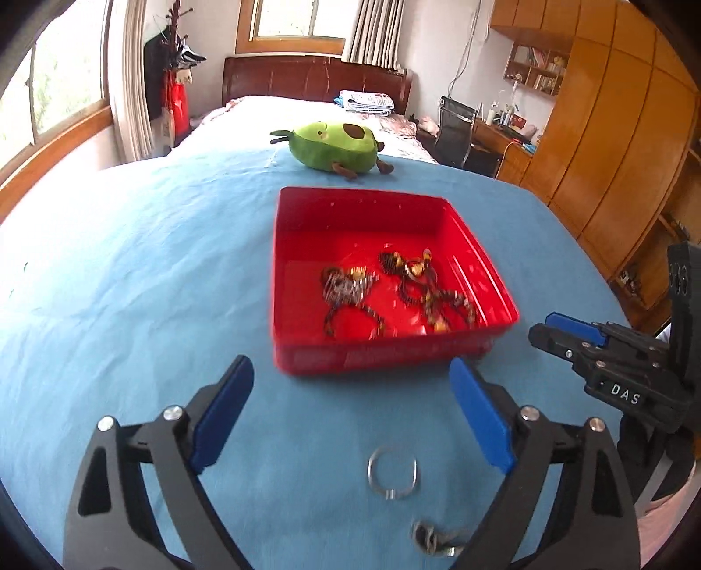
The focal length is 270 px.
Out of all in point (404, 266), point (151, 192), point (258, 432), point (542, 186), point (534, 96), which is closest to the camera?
point (258, 432)

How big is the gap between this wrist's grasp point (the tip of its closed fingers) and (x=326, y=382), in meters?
0.130

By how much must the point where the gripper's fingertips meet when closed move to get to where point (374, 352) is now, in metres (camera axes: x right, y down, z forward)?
(0.020, 0.019, 0.096)

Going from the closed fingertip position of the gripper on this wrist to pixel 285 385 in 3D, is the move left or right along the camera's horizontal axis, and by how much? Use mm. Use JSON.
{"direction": "left", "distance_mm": 62}

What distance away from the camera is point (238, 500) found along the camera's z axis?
0.158 m

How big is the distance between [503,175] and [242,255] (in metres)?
2.463

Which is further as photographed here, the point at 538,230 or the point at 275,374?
the point at 538,230

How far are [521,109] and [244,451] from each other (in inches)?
141.12

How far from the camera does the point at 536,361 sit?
0.298 meters

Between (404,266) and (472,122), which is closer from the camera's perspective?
(404,266)

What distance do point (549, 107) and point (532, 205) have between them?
2.473 metres

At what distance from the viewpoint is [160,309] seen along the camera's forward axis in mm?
259

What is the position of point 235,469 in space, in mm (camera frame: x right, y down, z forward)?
(-99, 153, 176)

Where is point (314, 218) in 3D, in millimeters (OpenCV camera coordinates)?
(-53, -103, 377)

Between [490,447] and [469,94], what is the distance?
3.356m

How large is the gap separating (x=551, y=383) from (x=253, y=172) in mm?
634

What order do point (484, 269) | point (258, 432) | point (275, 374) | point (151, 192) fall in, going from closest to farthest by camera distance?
1. point (258, 432)
2. point (275, 374)
3. point (484, 269)
4. point (151, 192)

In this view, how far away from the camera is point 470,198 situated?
562 millimetres

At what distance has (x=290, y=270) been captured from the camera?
33.1 cm

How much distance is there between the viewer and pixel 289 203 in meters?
0.348

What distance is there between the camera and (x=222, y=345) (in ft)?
0.823

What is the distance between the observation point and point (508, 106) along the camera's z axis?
2190 mm

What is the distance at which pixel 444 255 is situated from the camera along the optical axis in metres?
0.403

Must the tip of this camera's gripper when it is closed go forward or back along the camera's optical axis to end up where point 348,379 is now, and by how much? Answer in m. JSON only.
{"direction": "forward", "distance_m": 0.122}

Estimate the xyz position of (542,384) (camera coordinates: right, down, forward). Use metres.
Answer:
(0.251, 0.126, 0.274)

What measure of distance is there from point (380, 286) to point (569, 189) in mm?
1933
